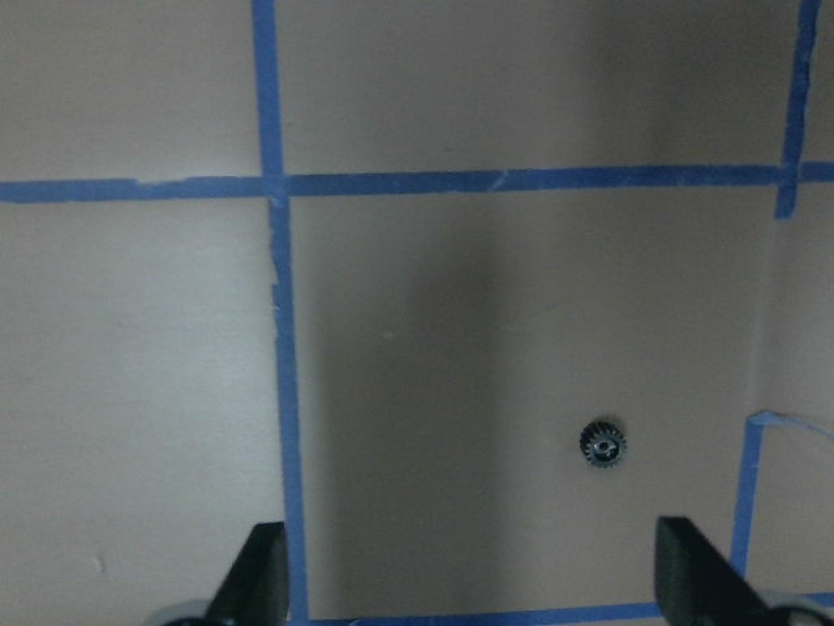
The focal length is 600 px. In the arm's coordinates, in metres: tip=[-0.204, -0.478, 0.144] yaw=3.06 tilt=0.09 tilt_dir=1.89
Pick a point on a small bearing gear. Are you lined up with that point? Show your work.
Small bearing gear: pixel (601, 440)
Going straight down, the gripper lands at: (436, 373)
Error right in the image ≈ 0.084 m
Error up in the image ≈ -0.038 m
Image right, in the arm's axes = (cos(yaw), sin(yaw)) = (cos(3.06), sin(3.06)) = (-0.997, 0.082)
Image up, in the arm's axes = (-sin(yaw), cos(yaw)) = (-0.082, -0.997)
Move = error right * image right + error up * image up = 0.084 * (-0.997, 0.082) + (-0.038) * (-0.082, -0.997) = (-0.081, 0.045) m
Target = tip + move = (-0.204, -0.478) + (-0.081, 0.045) = (-0.285, -0.433) m
Length of the move = sqrt((-0.081)^2 + 0.045^2) = 0.093 m
Lined up (within 0.02 m)? 0.093 >= 0.02, so no
